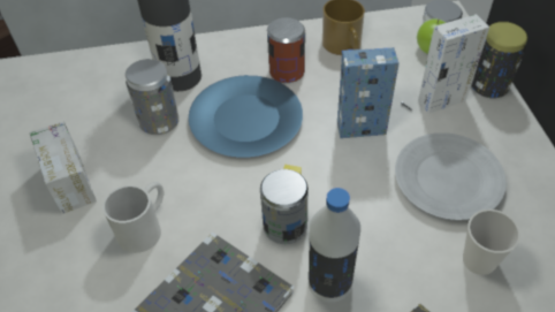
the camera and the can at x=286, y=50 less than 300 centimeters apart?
yes
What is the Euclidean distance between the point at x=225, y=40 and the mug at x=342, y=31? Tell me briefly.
Roughly 25.9 centimeters.
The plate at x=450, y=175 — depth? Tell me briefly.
Its depth is about 102.0 centimeters.
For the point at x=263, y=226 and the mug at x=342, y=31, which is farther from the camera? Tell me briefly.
I'd go with the mug at x=342, y=31.
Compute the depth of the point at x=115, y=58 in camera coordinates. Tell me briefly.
Roughly 125.0 centimeters.
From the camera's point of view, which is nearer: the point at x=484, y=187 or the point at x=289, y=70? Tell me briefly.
The point at x=484, y=187 is closest.
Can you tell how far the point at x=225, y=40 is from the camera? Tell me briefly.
Roughly 128.1 centimeters from the viewpoint.
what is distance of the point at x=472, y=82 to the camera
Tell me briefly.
Roughly 115.6 centimeters.
